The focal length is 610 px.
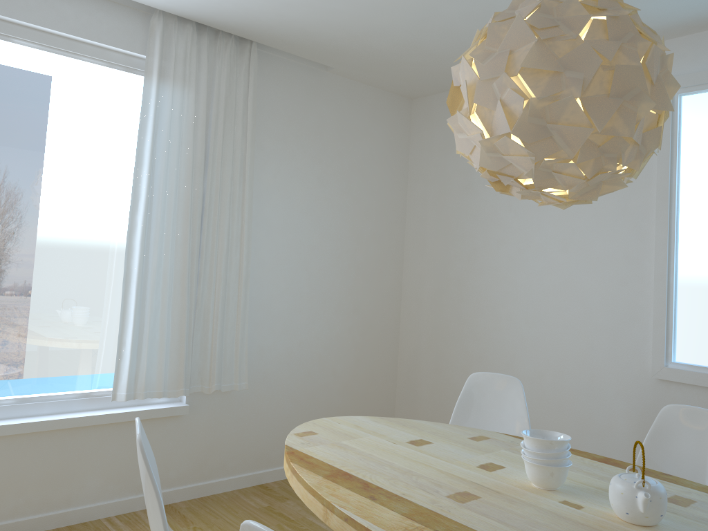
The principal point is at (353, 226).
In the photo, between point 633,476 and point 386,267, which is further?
point 386,267

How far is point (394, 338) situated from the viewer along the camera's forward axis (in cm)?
458

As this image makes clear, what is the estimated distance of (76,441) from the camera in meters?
3.10

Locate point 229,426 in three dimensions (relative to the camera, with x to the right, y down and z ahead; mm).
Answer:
(-748, 1200, 3669)

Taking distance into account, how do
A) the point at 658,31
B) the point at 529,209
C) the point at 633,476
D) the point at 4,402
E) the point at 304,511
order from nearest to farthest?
the point at 633,476 < the point at 4,402 < the point at 658,31 < the point at 304,511 < the point at 529,209

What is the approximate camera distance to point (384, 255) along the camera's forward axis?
178 inches

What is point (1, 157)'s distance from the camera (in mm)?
2980

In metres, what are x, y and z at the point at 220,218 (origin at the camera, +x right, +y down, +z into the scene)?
(-0.78, -0.05, 3.57)

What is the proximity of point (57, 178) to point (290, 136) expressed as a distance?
144cm

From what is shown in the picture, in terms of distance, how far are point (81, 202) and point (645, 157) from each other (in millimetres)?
2713

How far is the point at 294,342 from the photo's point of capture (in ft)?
13.1

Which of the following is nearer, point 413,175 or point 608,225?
point 608,225

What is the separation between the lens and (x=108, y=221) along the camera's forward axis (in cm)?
331

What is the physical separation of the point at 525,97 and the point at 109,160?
2.47 m

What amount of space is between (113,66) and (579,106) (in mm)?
2655

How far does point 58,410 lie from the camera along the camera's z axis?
3102 mm

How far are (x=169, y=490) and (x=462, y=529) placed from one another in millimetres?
2382

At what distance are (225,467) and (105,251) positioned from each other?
1.47m

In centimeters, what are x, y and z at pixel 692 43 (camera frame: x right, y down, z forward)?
(178, -96, 321)

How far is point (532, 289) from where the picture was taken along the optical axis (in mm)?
3799

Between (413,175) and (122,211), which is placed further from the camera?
(413,175)

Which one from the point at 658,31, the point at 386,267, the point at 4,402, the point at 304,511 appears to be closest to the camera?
the point at 4,402

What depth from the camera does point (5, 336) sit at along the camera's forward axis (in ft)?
9.78
